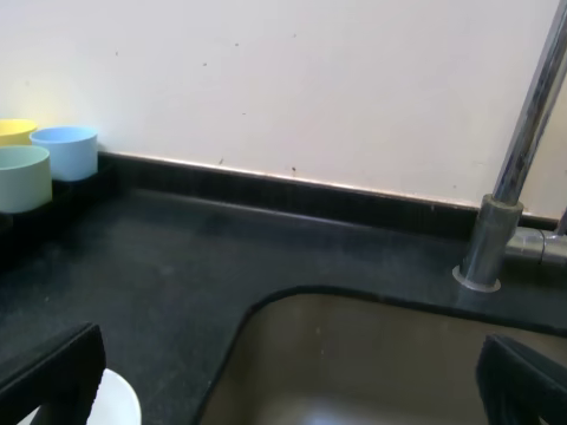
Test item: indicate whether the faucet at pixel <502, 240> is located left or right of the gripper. Right.
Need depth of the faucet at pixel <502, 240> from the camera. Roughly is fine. 38 cm.
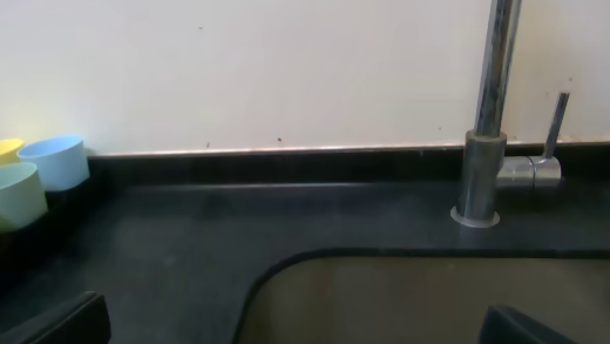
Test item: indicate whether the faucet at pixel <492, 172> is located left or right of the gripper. Right.
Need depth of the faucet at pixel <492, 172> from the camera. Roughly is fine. 37 cm.
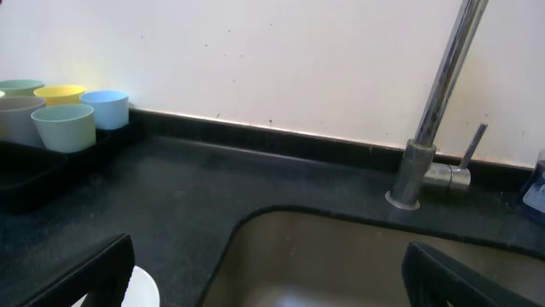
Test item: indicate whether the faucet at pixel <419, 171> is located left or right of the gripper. Right.
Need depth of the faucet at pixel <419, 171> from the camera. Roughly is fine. 38 cm.
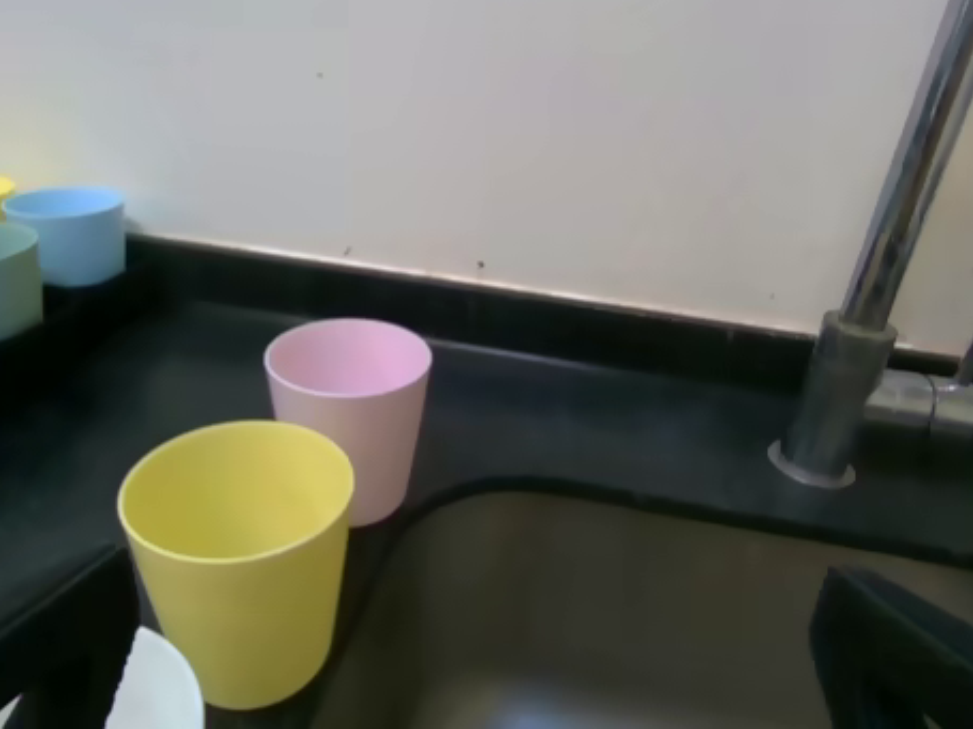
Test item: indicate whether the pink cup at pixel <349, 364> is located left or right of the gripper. Left.
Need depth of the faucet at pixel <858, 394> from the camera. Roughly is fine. 38 cm.
